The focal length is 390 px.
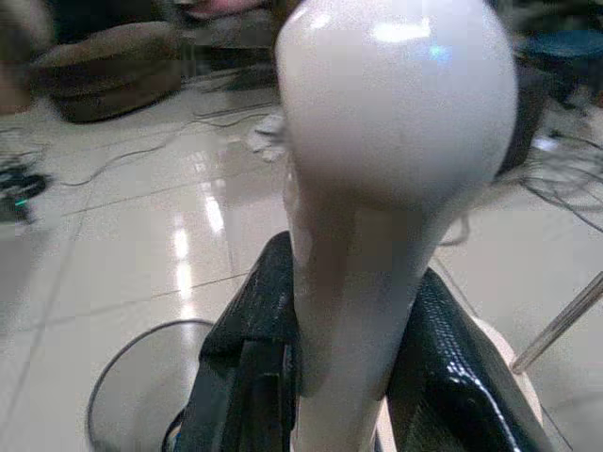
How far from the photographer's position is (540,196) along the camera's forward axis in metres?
1.087

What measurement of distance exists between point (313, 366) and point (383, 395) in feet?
0.083

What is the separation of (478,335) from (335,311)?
0.087 feet

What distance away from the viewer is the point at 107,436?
54.0cm

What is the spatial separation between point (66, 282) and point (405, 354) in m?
1.232

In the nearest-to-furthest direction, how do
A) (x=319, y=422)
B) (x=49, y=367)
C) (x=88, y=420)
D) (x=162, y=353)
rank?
(x=319, y=422) → (x=88, y=420) → (x=162, y=353) → (x=49, y=367)

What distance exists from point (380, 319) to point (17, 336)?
119.4cm

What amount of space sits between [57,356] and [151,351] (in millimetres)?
471

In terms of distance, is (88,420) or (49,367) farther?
(49,367)

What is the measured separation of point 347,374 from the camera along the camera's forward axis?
0.070 m

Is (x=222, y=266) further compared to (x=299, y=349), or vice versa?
(x=222, y=266)

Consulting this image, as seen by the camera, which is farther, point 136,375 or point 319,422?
point 136,375

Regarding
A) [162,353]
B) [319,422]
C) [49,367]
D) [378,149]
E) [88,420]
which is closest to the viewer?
[378,149]

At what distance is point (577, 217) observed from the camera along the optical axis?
1.011 meters

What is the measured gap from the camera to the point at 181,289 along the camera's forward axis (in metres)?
1.005

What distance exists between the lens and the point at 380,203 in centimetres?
6.2

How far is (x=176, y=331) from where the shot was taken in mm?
610

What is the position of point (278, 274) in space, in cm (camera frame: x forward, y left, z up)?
(7.2, 0.5, -0.9)

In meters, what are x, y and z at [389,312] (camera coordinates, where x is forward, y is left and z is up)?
(0.060, -0.013, -0.013)

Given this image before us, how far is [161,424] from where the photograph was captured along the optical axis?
2.241 ft

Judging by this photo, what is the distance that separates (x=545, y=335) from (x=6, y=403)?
3.497 feet

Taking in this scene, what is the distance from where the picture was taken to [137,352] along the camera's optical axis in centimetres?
58.6

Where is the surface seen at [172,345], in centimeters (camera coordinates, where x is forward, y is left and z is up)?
(62.2, 21.6, -19.3)
